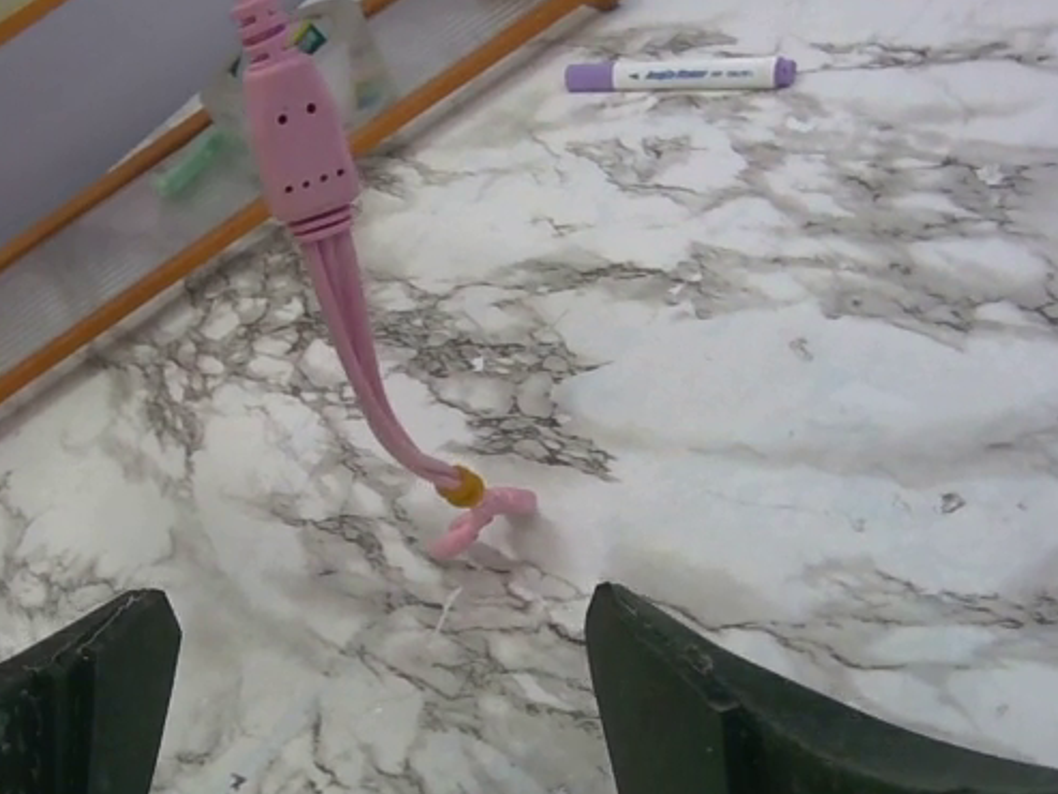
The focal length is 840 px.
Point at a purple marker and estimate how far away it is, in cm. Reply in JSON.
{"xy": [685, 74], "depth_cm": 41.6}
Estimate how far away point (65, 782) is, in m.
0.10
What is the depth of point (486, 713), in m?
0.27
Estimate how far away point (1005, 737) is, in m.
0.21
